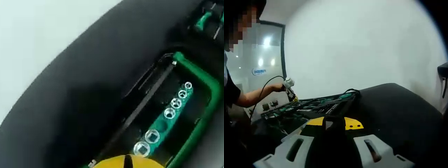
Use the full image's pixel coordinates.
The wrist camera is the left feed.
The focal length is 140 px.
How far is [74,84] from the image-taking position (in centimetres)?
21.1

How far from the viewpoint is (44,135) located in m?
0.186

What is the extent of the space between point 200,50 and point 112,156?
0.529ft

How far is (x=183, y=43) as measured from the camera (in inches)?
6.42

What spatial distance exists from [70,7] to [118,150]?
267 mm

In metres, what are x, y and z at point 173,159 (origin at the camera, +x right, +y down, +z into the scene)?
(0.055, 0.068, 0.108)

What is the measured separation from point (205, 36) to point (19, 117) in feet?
1.108

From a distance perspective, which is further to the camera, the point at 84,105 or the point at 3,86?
the point at 3,86

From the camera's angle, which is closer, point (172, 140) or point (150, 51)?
point (172, 140)

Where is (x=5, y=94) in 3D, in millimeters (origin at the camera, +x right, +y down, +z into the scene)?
(-226, 19, 244)

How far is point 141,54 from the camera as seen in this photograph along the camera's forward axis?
19.2 centimetres

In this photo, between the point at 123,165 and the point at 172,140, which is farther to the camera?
the point at 172,140

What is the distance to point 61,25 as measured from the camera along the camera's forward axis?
0.264m

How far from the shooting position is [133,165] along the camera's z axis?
0.087 meters

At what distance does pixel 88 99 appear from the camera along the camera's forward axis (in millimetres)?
186

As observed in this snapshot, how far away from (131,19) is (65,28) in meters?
0.135

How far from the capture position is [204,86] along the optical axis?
13.0 cm
